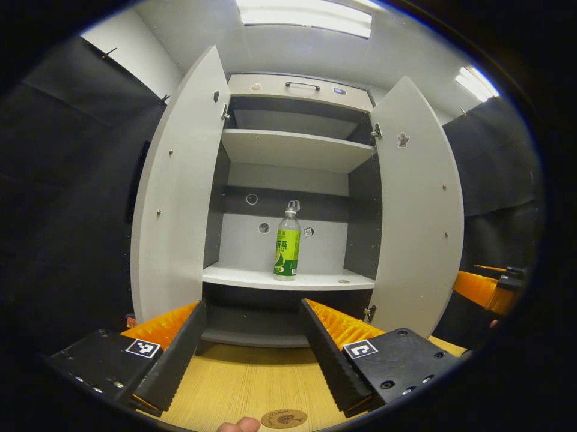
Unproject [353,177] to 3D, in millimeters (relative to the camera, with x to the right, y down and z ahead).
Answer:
(251, -166, 695)

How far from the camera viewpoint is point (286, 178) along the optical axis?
2.299ft

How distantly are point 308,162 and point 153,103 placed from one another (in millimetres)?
980

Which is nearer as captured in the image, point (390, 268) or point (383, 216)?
point (390, 268)

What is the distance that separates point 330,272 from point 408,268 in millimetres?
328

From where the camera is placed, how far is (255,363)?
0.408m

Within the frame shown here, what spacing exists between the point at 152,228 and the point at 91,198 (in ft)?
2.316

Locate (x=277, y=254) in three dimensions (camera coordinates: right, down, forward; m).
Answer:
(-0.026, 0.109, 0.473)

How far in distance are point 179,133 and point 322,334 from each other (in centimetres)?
30.4

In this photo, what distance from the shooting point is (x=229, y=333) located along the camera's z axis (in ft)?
1.353

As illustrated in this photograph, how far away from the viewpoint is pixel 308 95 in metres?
0.492

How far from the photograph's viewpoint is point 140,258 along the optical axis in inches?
5.88

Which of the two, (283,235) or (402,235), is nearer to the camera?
(402,235)

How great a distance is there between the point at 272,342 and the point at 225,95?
0.770 metres

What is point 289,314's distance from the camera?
2.002ft

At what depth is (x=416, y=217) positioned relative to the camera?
1.106 feet

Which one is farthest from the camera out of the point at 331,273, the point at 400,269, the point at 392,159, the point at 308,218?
the point at 308,218

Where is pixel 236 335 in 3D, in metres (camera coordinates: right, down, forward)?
(-0.123, 0.366, 0.408)

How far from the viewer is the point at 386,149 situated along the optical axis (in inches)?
17.69

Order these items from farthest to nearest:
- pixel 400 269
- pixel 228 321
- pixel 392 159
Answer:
pixel 228 321 > pixel 392 159 > pixel 400 269

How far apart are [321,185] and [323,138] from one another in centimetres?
24.3

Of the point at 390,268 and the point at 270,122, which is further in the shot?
the point at 270,122

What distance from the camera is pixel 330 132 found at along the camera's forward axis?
2.221ft
